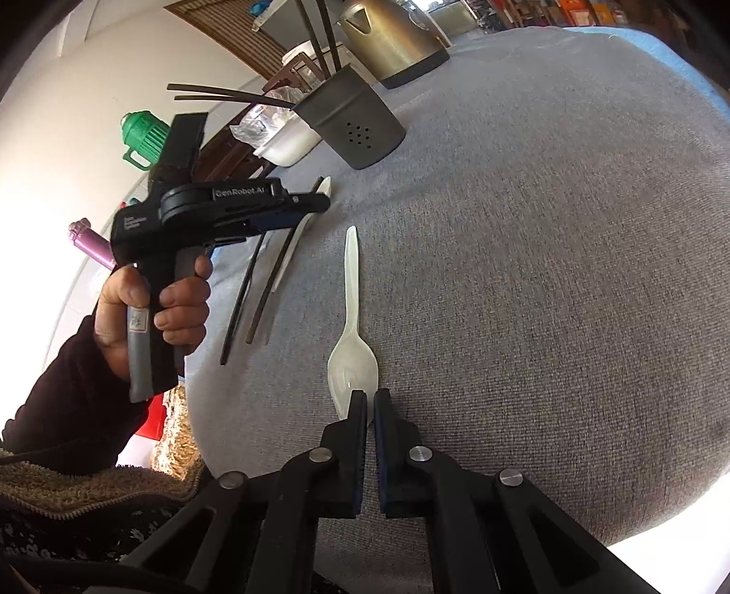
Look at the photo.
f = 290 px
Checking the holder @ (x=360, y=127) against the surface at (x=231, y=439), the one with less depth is the surface at (x=231, y=439).
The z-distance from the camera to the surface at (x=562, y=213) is 108 mm.
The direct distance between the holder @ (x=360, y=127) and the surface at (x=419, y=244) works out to 153 mm.
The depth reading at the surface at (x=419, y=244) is 162 mm.
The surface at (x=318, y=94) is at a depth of 208 mm.
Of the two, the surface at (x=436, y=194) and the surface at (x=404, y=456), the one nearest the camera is the surface at (x=404, y=456).
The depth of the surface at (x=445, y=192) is 170 mm.
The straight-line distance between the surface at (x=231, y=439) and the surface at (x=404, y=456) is 176 mm.
